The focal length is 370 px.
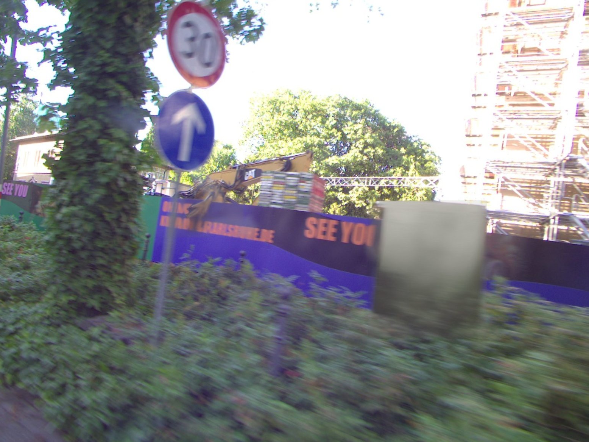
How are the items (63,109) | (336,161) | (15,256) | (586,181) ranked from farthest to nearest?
1. (336,161)
2. (586,181)
3. (15,256)
4. (63,109)

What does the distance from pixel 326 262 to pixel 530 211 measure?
1436 cm

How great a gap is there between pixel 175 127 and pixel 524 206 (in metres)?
18.0

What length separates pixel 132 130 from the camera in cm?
391

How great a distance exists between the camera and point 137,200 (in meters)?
3.97

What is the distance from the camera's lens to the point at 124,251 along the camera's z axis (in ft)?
12.2

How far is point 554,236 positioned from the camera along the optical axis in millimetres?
16321

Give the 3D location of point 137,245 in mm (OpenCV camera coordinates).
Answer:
(-1679, 248, 3955)

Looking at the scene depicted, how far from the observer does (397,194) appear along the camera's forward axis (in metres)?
43.0

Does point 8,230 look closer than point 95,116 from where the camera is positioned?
No

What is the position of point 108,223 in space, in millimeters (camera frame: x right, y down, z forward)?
(-1824, 26, 3634)

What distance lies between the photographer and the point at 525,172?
16.3 meters

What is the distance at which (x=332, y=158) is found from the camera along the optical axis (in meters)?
38.4

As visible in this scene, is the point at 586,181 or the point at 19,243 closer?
the point at 19,243

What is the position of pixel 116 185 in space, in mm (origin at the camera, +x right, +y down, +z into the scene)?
(-1770, -340, 3696)

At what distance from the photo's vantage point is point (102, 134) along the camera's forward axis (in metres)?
3.70

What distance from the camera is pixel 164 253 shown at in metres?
8.33

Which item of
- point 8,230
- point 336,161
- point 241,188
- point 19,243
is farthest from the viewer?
point 336,161

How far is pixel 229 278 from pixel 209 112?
3.30 m

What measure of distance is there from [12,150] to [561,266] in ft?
230

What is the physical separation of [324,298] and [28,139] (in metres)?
58.9

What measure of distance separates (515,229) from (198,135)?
17639mm

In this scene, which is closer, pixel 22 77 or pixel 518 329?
pixel 518 329
